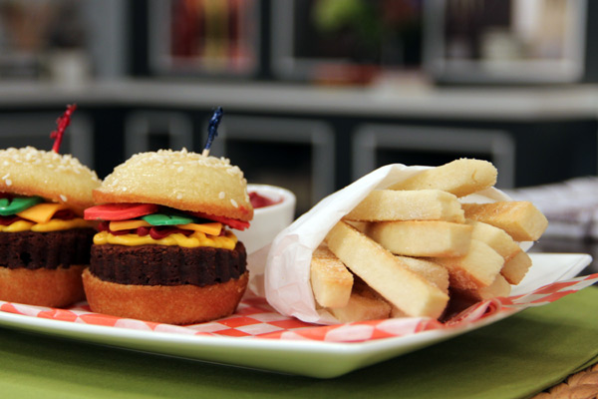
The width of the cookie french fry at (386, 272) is 1.4 cm.
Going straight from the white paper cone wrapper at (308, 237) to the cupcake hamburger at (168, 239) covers 5.9 cm.
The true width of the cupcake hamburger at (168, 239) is 7.0 cm.
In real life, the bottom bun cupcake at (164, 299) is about 6.4 cm long.
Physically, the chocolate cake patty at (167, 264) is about 6.5 cm in length.
